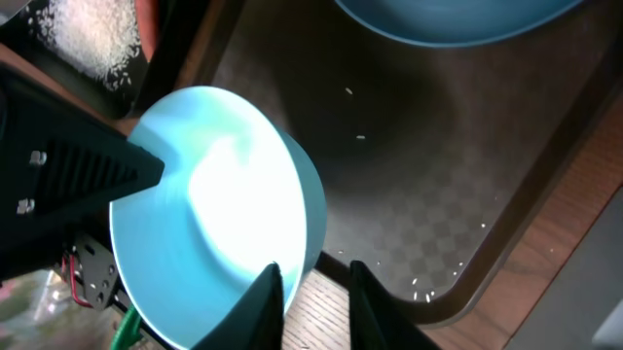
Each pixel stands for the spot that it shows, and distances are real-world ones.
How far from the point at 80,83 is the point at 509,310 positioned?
460mm

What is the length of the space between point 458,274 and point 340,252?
0.306 feet

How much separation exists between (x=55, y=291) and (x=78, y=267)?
0.05 metres

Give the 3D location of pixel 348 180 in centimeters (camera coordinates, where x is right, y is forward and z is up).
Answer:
(3.3, 26.4, -0.6)

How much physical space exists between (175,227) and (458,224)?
19.9 cm

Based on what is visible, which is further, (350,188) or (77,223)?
(77,223)

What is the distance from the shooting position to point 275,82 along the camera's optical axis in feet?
0.92

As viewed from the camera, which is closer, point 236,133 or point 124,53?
point 236,133

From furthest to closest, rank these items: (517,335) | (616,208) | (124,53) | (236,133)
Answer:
(124,53) > (517,335) > (616,208) > (236,133)

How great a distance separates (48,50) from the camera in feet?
1.23

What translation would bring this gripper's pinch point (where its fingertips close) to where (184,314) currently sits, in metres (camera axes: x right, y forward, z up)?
(-0.066, 0.072, -0.040)

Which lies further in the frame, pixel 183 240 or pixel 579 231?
pixel 579 231

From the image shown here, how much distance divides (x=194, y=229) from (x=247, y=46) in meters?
0.18

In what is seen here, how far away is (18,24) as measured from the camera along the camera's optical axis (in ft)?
1.26

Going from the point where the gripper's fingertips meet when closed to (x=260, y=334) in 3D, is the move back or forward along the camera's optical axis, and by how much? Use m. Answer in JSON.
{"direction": "back", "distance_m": 0.024}

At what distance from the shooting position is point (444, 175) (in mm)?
240

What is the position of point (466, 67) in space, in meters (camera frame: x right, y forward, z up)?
(0.117, 0.232, 0.078)

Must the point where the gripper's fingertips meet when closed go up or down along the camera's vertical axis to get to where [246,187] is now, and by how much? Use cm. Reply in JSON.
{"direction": "up", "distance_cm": 2.7}

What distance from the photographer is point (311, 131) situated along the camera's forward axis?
0.27m

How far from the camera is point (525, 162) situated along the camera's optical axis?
0.22m

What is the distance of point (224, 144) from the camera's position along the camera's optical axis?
0.594 ft

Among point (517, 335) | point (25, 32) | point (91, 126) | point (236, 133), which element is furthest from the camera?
point (25, 32)

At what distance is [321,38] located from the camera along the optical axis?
26.5 centimetres

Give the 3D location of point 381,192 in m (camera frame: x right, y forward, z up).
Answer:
(0.059, 0.256, -0.015)

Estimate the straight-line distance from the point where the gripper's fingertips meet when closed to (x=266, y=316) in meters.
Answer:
0.02

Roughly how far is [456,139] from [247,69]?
188mm

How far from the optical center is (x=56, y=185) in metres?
0.13
